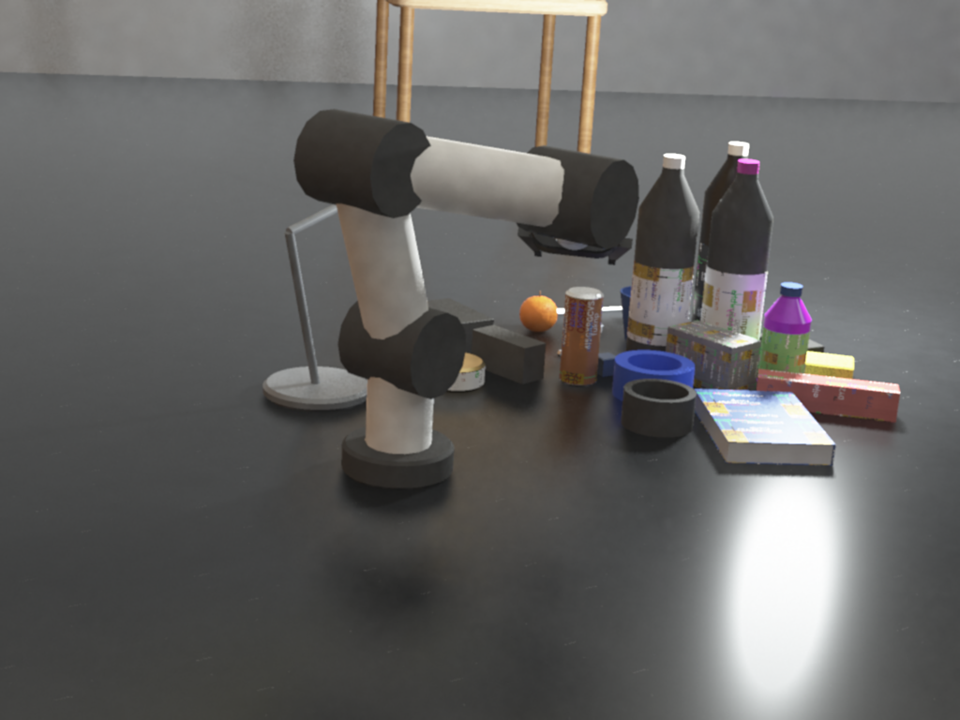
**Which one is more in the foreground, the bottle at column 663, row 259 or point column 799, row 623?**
point column 799, row 623

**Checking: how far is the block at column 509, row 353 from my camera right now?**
approx. 208 cm

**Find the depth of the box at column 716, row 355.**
approx. 206 cm

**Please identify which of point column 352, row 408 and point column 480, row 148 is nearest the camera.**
point column 480, row 148

